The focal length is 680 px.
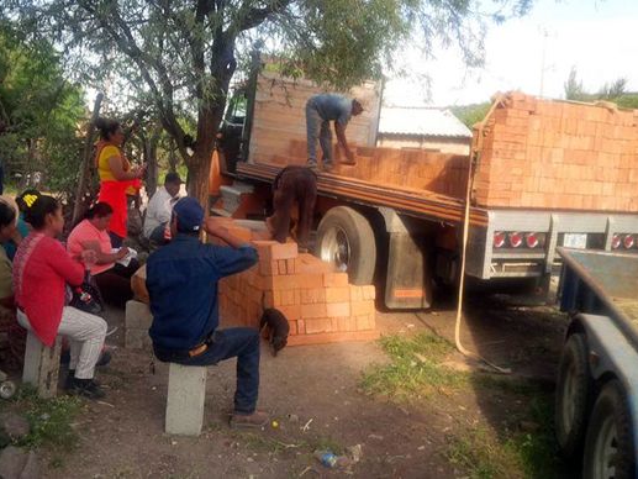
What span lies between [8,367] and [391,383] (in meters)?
2.71

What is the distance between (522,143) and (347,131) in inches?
173

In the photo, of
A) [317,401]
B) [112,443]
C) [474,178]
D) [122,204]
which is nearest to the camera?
[112,443]

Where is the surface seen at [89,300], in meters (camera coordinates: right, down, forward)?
(-1.59, 0.42, 4.67)

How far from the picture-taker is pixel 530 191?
221 inches

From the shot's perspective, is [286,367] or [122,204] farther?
[122,204]

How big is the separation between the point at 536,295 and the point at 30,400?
413cm

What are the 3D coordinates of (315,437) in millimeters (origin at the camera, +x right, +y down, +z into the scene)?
(-23, 1215, 4169)

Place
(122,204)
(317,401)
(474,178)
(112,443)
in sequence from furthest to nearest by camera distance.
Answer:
1. (122,204)
2. (474,178)
3. (317,401)
4. (112,443)

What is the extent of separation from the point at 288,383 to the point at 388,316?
219 centimetres

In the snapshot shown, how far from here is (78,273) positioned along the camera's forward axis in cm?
403

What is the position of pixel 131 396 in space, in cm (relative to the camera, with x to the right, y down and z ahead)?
(-126, 106, 455)

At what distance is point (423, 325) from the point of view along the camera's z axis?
6.81 metres

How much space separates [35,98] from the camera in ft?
21.6

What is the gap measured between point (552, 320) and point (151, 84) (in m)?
4.81

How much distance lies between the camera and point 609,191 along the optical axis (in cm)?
600

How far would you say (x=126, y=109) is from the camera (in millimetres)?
7365

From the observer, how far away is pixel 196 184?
683 cm

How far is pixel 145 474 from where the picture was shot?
3543 mm

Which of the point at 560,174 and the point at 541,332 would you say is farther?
the point at 541,332

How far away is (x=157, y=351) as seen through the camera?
3.87 m

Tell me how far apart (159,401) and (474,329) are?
11.4ft
